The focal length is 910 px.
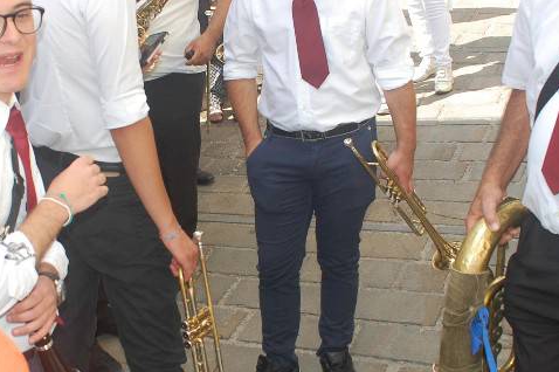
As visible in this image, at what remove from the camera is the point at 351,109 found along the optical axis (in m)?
3.74

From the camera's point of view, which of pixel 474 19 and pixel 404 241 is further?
pixel 474 19

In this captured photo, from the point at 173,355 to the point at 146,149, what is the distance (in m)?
0.70

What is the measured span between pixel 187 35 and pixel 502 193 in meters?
2.34

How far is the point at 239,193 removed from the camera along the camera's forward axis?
6.25 metres

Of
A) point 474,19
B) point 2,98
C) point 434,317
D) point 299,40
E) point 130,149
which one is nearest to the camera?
point 2,98

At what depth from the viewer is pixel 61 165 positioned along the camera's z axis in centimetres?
308

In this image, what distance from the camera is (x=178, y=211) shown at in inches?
180

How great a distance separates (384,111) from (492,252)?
4.59 meters

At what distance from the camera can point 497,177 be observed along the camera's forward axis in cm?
288

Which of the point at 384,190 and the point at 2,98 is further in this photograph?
the point at 384,190

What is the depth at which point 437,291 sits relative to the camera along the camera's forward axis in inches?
188

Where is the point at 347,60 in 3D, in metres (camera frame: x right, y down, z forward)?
(0.27, -0.50, 3.69)

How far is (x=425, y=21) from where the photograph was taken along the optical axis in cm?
749

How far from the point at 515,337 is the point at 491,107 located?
449 centimetres

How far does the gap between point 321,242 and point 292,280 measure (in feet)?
0.66

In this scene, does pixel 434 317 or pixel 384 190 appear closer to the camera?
pixel 384 190

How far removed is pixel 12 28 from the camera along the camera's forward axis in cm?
230

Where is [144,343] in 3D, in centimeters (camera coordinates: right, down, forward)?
(-45, 52, 299)

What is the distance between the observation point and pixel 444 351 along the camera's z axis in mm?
2667

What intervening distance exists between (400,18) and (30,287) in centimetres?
215

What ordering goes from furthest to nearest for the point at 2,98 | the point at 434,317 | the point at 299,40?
the point at 434,317 → the point at 299,40 → the point at 2,98

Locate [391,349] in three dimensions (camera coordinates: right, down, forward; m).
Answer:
(0.52, 0.76, 4.32)
